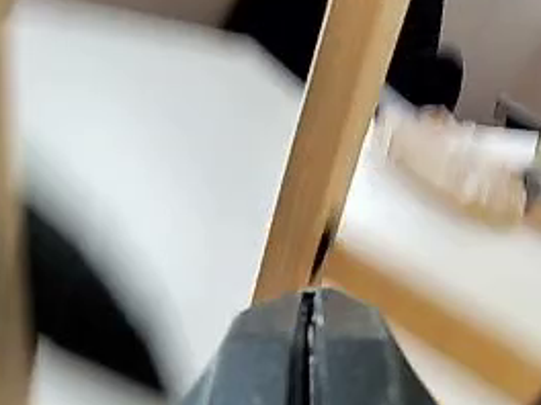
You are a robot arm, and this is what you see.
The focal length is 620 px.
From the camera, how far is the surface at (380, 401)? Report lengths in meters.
0.065
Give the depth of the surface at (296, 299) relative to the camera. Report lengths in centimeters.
8.8
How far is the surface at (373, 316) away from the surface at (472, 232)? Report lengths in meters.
0.611
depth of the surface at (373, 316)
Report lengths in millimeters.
80
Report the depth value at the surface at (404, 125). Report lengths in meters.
0.760
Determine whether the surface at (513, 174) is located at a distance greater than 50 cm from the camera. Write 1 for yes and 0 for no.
1
